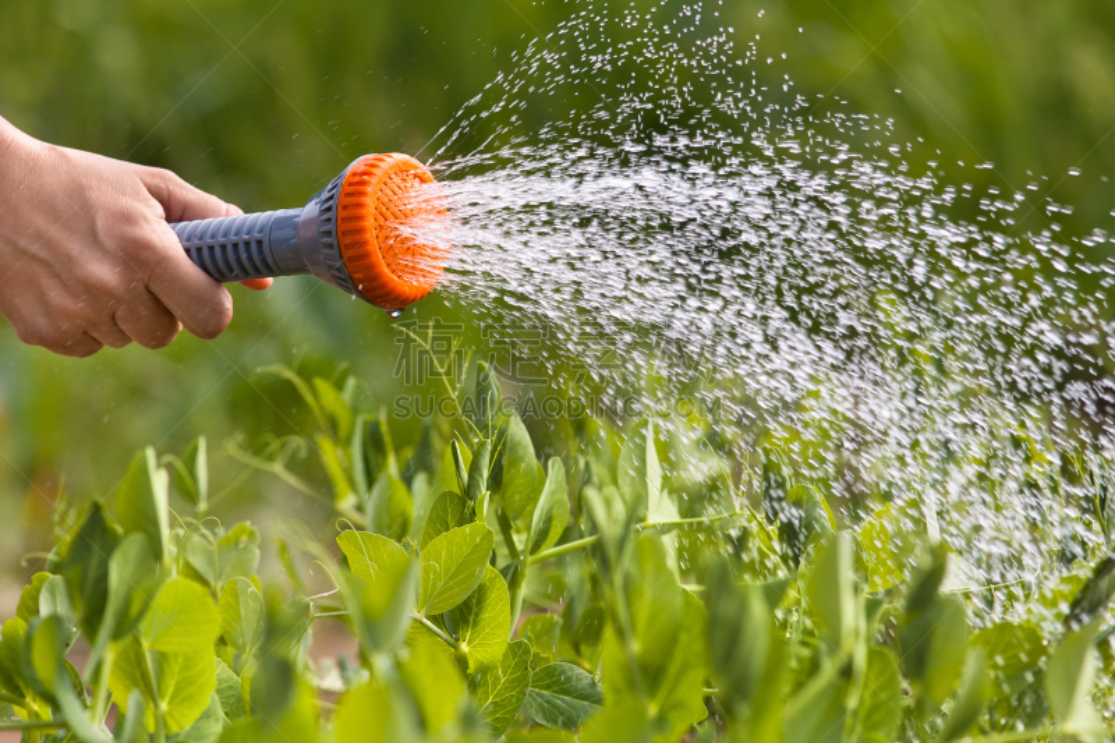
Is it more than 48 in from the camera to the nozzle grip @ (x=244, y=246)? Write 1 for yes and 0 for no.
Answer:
0
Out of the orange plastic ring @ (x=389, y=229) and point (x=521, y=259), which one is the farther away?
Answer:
point (x=521, y=259)
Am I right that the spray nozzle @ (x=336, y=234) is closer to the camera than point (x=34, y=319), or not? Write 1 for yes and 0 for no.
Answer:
1
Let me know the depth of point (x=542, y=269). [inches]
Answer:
29.0 in
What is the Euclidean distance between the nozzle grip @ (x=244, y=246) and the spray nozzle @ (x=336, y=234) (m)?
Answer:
0.068 m
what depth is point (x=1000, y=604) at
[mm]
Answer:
355 mm
